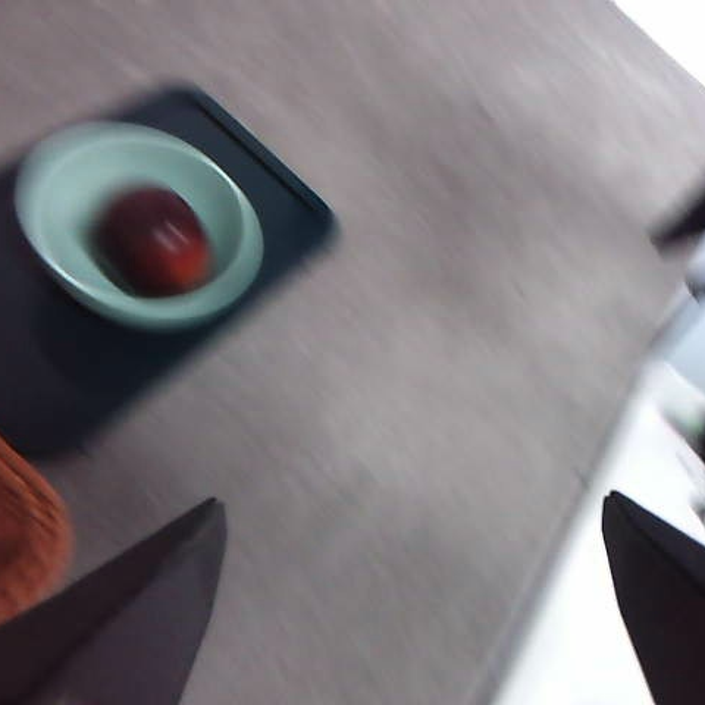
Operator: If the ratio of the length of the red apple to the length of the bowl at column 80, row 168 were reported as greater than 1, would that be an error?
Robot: yes
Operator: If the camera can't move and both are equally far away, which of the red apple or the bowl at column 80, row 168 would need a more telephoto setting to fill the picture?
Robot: the red apple
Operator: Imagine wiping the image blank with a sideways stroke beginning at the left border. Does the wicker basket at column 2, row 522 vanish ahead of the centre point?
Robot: yes
